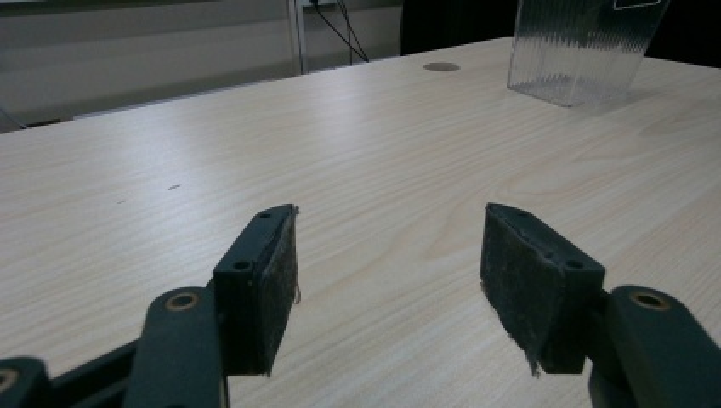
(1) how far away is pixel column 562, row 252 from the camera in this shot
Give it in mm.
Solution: 73 millimeters
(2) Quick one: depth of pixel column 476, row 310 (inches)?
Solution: 6.3 inches
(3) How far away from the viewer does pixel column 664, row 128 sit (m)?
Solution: 0.317 meters
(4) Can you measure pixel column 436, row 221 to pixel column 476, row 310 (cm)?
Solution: 6.4 centimeters
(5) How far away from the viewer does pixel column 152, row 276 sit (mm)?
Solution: 179 millimeters
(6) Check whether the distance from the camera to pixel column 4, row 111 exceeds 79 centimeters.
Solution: yes
